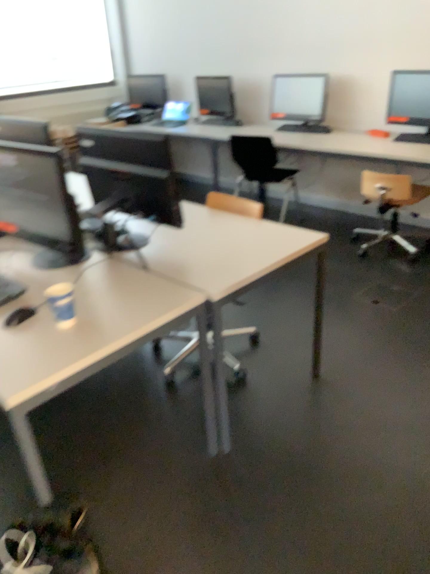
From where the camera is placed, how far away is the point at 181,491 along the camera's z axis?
1.79 meters

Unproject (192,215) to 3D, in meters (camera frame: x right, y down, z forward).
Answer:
(-0.11, -0.33, 2.43)

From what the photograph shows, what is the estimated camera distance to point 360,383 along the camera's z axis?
7.54ft

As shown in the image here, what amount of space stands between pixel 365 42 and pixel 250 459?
3.46 metres

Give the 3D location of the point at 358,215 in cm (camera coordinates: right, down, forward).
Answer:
(131, -59, 438)

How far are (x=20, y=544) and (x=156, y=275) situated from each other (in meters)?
0.93

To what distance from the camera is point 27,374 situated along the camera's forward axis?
4.18ft

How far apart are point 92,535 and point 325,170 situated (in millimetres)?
3814

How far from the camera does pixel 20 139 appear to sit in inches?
75.8

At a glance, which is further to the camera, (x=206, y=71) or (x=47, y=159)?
(x=206, y=71)

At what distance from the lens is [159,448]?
78.5 inches

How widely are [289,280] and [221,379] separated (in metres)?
1.63

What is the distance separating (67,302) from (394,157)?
2.73 metres

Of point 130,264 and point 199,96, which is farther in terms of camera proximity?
point 199,96

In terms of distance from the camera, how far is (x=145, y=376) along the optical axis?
243 cm

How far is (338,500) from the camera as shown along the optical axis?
173 centimetres

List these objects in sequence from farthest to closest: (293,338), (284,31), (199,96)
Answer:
1. (199,96)
2. (284,31)
3. (293,338)

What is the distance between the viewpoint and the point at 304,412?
2141 millimetres

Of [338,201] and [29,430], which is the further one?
[338,201]

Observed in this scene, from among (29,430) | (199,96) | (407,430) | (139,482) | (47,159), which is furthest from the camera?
(199,96)

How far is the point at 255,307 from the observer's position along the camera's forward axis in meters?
2.98

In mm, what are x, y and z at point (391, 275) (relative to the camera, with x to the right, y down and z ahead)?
(1216, -34, 3303)

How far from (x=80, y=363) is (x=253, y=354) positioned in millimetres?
1366
